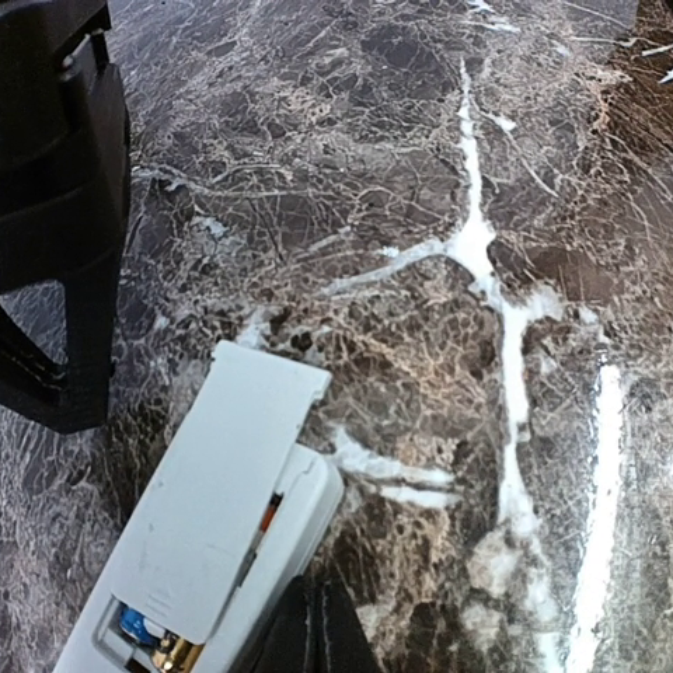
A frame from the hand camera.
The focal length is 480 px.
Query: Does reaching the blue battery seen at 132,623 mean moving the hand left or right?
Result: left
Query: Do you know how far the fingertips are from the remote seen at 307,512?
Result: around 0.023m
